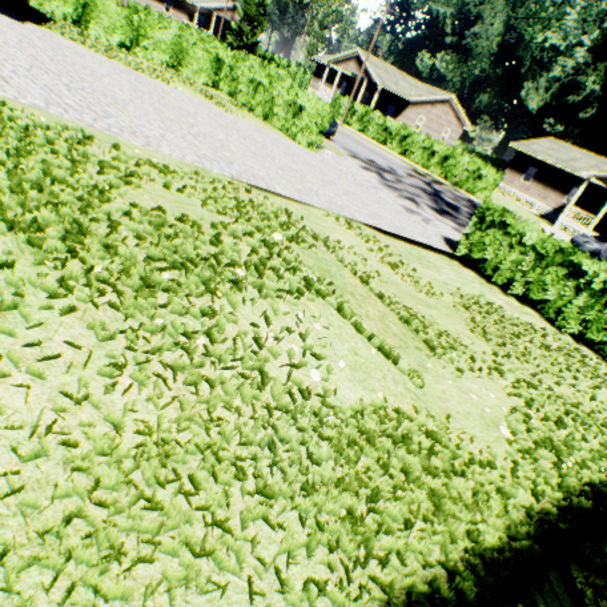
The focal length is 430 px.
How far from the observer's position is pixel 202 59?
2439 cm

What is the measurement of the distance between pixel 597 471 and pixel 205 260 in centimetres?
456

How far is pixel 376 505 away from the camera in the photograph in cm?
242

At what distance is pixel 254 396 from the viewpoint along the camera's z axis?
2783mm

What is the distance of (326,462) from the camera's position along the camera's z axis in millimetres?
2639

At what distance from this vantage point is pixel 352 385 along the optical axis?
353 cm

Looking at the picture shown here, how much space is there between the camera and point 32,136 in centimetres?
429

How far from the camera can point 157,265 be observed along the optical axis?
10.6 ft

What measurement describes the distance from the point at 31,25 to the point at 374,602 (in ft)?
54.5

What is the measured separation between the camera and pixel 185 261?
11.1 feet

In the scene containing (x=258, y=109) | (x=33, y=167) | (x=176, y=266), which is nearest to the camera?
(x=176, y=266)

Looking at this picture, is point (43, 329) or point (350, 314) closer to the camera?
point (43, 329)

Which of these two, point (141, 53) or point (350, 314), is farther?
point (141, 53)

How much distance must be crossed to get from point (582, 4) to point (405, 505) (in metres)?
69.4

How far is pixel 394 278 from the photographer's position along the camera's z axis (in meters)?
7.89

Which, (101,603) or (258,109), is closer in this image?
(101,603)

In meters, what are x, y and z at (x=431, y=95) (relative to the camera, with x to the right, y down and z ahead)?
(14.44, -23.09, 49.79)

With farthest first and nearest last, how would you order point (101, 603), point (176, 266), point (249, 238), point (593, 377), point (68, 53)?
point (68, 53) > point (593, 377) > point (249, 238) > point (176, 266) > point (101, 603)

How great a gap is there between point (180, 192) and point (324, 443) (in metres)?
3.48

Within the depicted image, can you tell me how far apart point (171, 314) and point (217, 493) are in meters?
1.24

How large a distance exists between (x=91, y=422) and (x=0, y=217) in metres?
1.54

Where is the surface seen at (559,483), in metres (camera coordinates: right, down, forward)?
(2.36, 1.67, 3.78)

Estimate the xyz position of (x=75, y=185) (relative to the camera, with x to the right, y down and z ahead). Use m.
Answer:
(-1.93, -0.98, 3.71)
